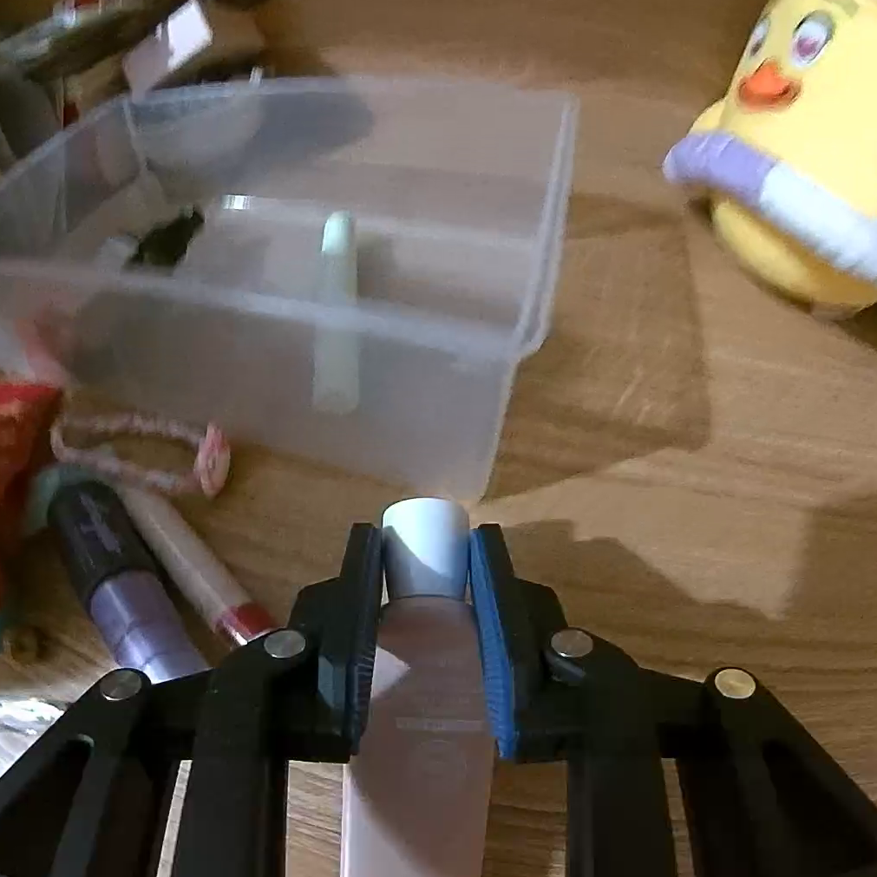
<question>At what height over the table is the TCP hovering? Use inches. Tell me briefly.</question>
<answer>The tool tip's height over the table is 0.9 inches.</answer>
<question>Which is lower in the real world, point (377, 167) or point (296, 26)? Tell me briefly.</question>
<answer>Of point (377, 167) and point (296, 26), point (377, 167) is lower.</answer>
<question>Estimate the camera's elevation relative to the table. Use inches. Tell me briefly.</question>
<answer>The lens's height over the table is 5.8 inches.</answer>
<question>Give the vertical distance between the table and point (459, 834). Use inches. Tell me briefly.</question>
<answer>Measured up from the table, point (459, 834) is at 1.7 inches.</answer>
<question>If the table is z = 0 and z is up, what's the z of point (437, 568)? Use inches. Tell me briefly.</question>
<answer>Measured up from the table, point (437, 568) is at 1.7 inches.</answer>
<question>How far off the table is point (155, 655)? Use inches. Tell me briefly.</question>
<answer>Measured up from the table, point (155, 655) is at 1.0 inches.</answer>
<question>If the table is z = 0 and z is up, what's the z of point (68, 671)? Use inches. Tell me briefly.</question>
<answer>Measured up from the table, point (68, 671) is at 0.0 inches.</answer>
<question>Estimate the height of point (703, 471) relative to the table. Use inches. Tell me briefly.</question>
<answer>Relative to the table, the height of point (703, 471) is 0.0 inches.</answer>
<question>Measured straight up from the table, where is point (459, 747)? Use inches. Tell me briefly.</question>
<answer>Point (459, 747) is 1.9 inches above the table.</answer>
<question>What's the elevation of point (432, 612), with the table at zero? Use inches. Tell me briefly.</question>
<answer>Point (432, 612) is 1.8 inches above the table.</answer>
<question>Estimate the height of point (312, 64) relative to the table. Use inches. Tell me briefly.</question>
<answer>Point (312, 64) is 2.2 inches above the table.</answer>
